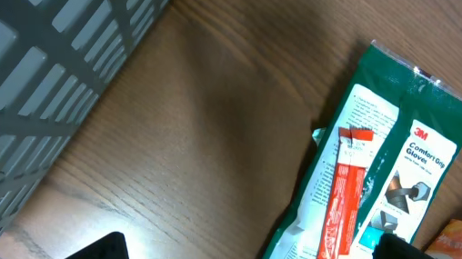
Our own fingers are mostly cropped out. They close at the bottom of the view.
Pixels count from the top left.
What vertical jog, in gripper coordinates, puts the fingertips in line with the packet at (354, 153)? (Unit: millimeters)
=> The up/down offset of the packet at (354, 153) from the tool axis, in the tool frame, is 52 mm down.
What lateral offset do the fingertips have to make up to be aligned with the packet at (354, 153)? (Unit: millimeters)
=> 96 mm right to line up with the packet at (354, 153).
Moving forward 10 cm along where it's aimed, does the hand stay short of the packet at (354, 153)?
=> yes
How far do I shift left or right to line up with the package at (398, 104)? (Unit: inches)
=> Around 5.5 in right.
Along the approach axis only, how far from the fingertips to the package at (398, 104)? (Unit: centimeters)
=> Something like 19.3 cm.
